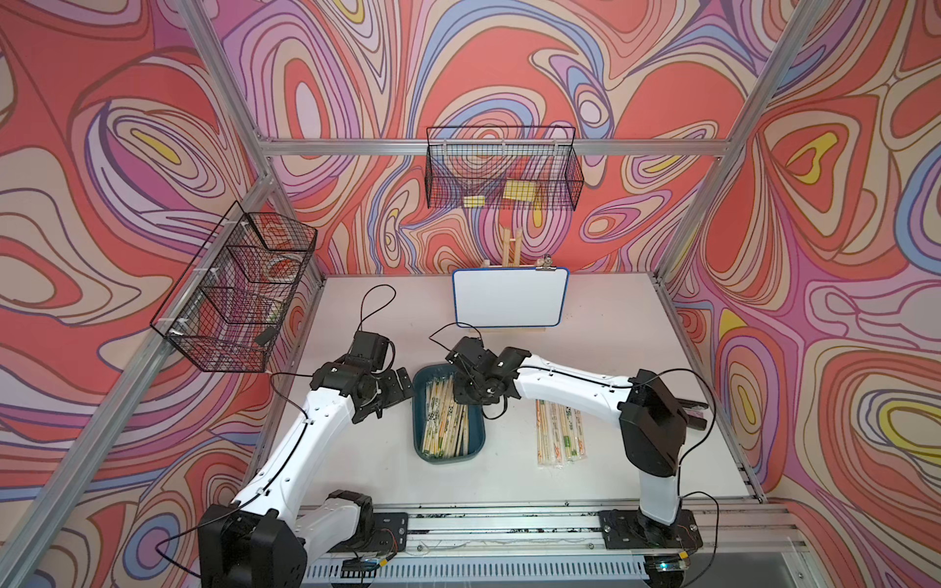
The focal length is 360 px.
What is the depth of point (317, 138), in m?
0.905
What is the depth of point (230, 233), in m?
0.782
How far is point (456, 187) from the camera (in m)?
1.026
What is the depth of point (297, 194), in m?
1.026
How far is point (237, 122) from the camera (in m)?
0.841
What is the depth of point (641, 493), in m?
0.618
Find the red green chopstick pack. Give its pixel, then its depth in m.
(543, 412), 0.916 m
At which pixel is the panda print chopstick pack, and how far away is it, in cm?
(573, 428), 89.3 cm
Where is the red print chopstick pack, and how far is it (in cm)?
(581, 447), 86.1 cm
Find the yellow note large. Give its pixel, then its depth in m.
(514, 189), 0.911 m
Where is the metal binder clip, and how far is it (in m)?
(545, 263), 0.886 m
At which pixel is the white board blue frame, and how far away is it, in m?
(493, 297), 0.967 m
